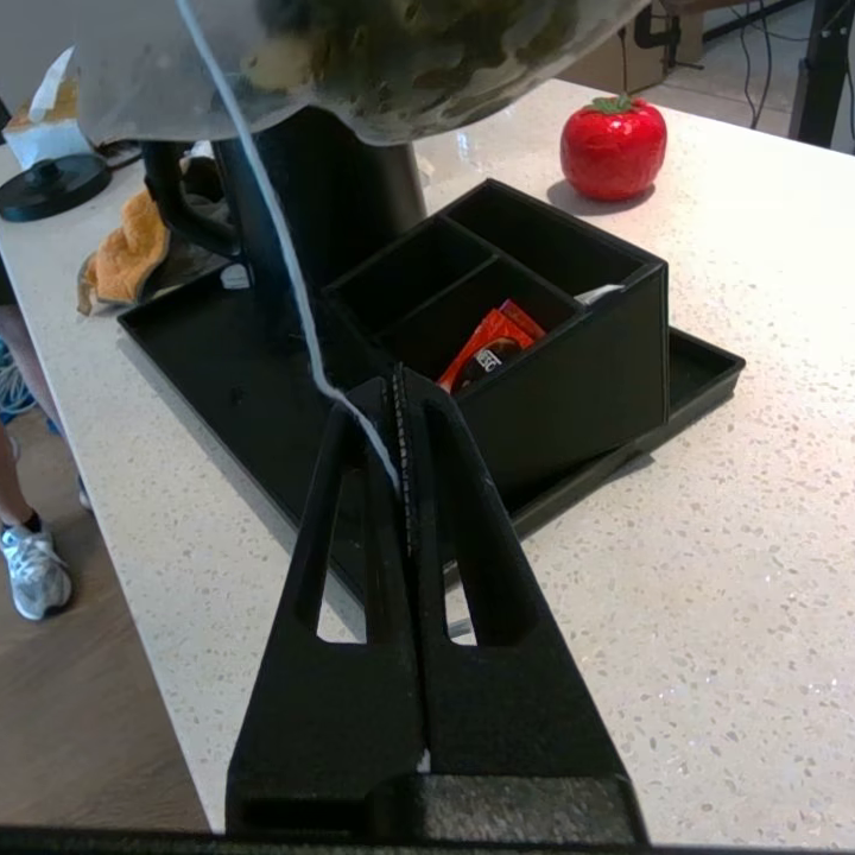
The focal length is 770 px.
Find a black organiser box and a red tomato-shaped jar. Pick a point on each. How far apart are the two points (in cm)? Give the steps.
Black organiser box: at (571, 399), depth: about 34.2 cm
Red tomato-shaped jar: at (614, 138), depth: about 55.5 cm
Offset across the image: about 21.8 cm
Depth offset = 55.5 - 34.2 = 21.3 cm
Total distance = sqrt(offset across the image^2 + depth offset^2) = sqrt(21.8^2 + 21.3^2) = 30.5 cm
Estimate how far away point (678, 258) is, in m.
0.517
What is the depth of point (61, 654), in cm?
140.5
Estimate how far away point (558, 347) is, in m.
0.326
